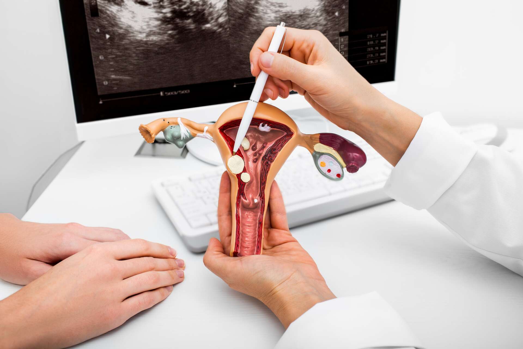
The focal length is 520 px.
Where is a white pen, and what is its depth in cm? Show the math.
Pixel: (258, 90)
Edges: (234, 153), (283, 23)
Span in pixels = √((283 − 234)² + (153 − 23)²) = 139 px
Real span ≈ 13.5 cm
Distance = focal length × real span / span in pixels = 520 × 13.5 / 139 = 50.5 cm
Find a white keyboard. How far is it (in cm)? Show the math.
Pixel: (293, 187)
Edges: (168, 213), (495, 137)
Span in pixels = √((495 − 168)² + (213 − 137)²) = 336 px
Real span ≈ 39.4 cm
Distance = focal length × real span / span in pixels = 520 × 39.4 / 336 = 61.0 cm
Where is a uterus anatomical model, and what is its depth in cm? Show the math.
Pixel: (258, 161)
Edges: (145, 140), (357, 170)
Span in pixels = √((357 − 145)² + (170 − 140)²) = 214 px
Real span ≈ 21.2 cm
Distance = focal length × real span / span in pixels = 520 × 21.2 / 214 = 51.5 cm
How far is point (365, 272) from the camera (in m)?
0.520
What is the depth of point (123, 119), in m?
0.665
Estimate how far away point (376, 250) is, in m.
0.552
